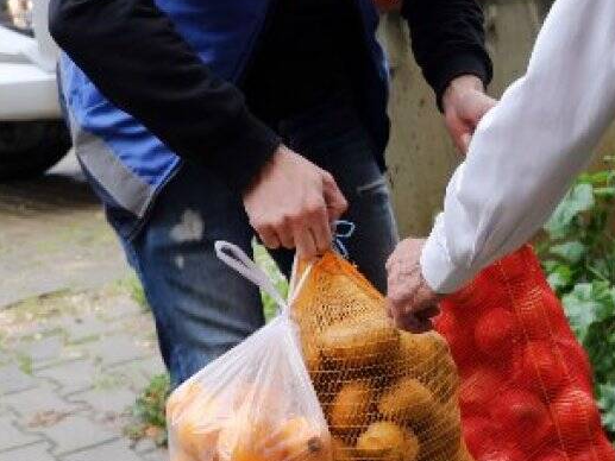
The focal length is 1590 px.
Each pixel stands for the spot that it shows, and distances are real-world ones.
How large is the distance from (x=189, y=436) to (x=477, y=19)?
0.99m

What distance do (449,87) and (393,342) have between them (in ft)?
1.96

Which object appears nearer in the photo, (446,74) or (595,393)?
(446,74)

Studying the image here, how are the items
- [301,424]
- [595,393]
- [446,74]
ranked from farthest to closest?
[595,393], [446,74], [301,424]

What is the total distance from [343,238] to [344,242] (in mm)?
40

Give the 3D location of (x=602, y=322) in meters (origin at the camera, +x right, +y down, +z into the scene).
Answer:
(0.71, 0.23, 3.82)

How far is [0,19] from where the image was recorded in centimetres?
762

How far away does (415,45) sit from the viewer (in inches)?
112

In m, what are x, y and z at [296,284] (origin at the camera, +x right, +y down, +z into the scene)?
(-0.02, 0.08, 2.44)

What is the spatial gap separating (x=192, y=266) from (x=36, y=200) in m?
6.16

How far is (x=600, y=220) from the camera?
4.10m

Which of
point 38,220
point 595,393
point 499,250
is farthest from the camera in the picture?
point 38,220

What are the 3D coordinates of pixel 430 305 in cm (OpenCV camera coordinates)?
(16, 10, 210)

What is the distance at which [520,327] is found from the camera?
2.71 meters

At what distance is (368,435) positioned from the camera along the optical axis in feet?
7.73

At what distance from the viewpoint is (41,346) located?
19.2 feet

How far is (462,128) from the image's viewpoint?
2.72 m

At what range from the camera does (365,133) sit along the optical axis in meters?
2.72

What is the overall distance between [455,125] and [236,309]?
51 cm

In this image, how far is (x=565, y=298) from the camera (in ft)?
12.4

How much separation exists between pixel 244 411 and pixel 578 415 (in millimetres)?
662

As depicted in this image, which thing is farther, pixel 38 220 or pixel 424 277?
pixel 38 220

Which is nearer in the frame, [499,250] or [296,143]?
[499,250]
